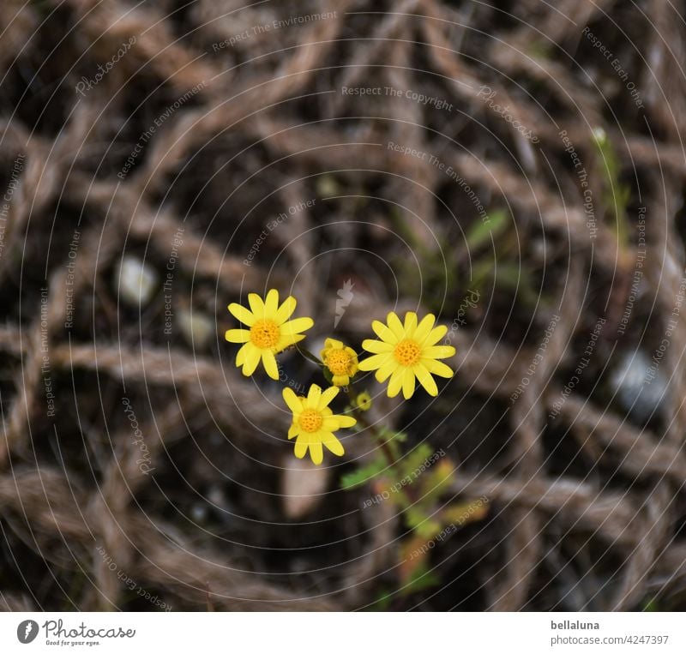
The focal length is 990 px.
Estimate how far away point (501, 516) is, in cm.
29.5
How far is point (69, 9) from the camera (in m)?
0.295
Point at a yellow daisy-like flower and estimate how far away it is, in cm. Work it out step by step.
Location: (407, 353)
Opposite edges: (362, 346), (451, 356)
Apparent span = √((451 − 362)² + (356 − 346)²) = 90 px
Physical span ≈ 2.5 cm
Distance from the camera = focal length × physical span / apparent span = 990 × 2.5 / 90 = 27.5 cm
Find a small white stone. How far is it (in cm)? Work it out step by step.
Location: (640, 385)
Opposite edges: (629, 352), (649, 418)
Apparent span = √((649 − 629)² + (418 − 352)²) = 69 px
Physical span ≈ 2.1 cm
Distance from the camera = focal length × physical span / apparent span = 990 × 2.1 / 69 = 30.1 cm
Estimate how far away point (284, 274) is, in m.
0.297
